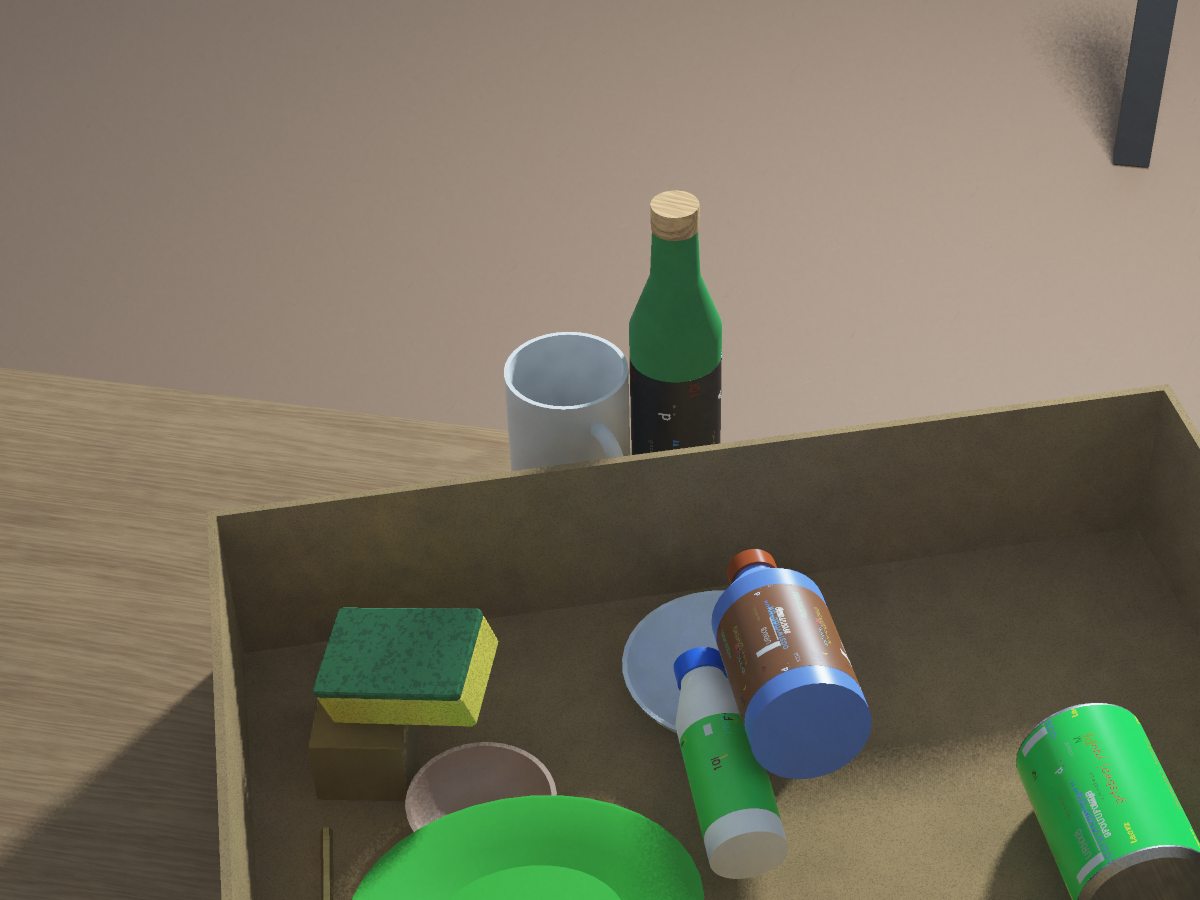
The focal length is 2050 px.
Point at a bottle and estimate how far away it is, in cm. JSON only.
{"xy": [725, 772], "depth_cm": 112.4}
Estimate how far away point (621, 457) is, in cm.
124.7
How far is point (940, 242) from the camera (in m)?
3.048
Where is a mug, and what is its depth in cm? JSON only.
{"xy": [566, 383], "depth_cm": 138.2}
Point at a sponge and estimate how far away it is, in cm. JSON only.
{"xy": [406, 666], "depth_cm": 115.1}
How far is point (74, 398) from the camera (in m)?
1.498
